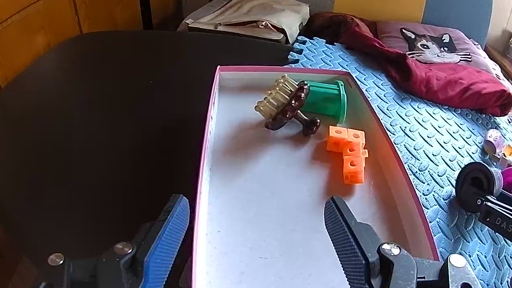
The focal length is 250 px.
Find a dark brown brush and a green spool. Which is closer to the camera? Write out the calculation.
Dark brown brush: pixel (290, 108), depth ~ 23.6 cm
Green spool: pixel (324, 102), depth ~ 28.2 cm
Comparison: 23.6 < 28.2
Closer to the camera: dark brown brush
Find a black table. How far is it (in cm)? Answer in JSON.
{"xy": [76, 113], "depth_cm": 31.6}
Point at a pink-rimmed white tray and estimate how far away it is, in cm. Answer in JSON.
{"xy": [209, 133], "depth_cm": 24.5}
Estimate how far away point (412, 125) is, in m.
0.305
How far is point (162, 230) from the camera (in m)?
0.084
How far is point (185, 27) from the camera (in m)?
0.626
